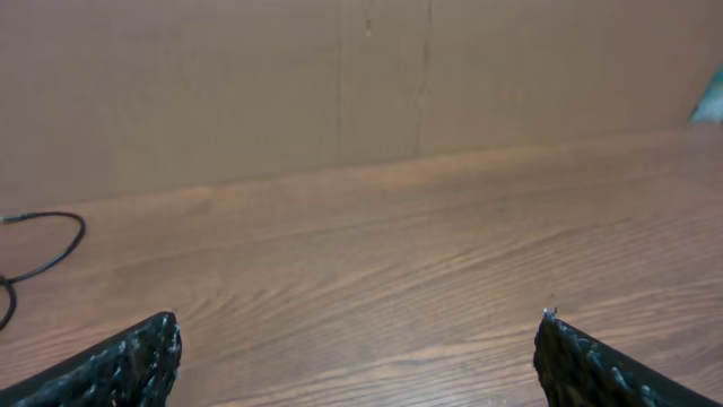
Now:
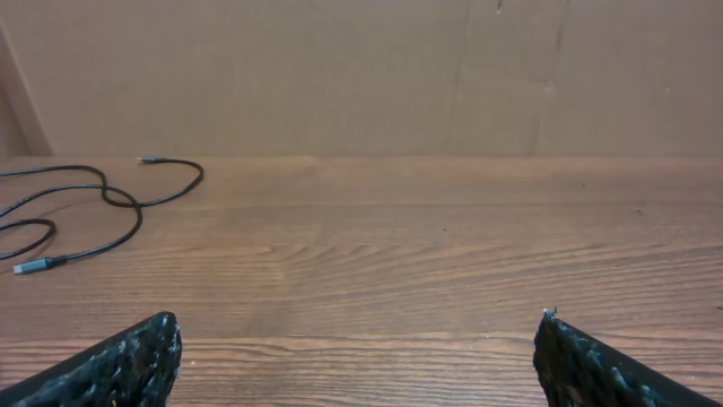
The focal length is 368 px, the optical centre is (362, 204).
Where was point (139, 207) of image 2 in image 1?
[9, 284]
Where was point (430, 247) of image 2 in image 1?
[326, 278]
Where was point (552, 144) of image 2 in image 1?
[433, 145]
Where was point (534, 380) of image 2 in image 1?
[414, 398]
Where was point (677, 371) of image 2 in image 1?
[518, 362]
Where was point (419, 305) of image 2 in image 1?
[318, 345]
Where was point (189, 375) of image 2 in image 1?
out of view
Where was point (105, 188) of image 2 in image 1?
out of view
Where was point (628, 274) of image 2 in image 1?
[490, 276]
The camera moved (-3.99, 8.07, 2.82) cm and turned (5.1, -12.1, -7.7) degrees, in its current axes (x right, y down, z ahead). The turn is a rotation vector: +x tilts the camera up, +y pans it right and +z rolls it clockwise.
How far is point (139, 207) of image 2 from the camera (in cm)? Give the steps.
Match in image 1: (9, 284)
Lens distortion: small
Without the rotation = (9, 284) rotated by (-5.1, 12.1, 7.7) degrees = (122, 267)
Disparity in y = 267 − 207 = 60 px
Pixels from centre = 267 − 204 = 63 px
Depth = (focal length × move down − pixels from centre × move ahead) / disparity = (368 × 8.07 − 63 × 2.82) / 60 = (2969.76 − 177.66) / 60 = 2792.1 / 60 = 46.5 cm
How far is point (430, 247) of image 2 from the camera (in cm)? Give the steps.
Match in image 1: (326, 278)
Lens distortion: small
Without the rotation = (326, 278) rotated by (-5.1, 12.1, 7.7) degrees = (392, 312)
Disparity in y = 312 − 247 = 65 px
Pixels from centre = 312 − 204 = 108 px
Depth = (focal length × move down − pixels from centre × move ahead) / disparity = (368 × 8.07 − 108 × 2.82) / 65 = (2969.76 − 304.56) / 65 = 2665.2 / 65 = 41.0 cm
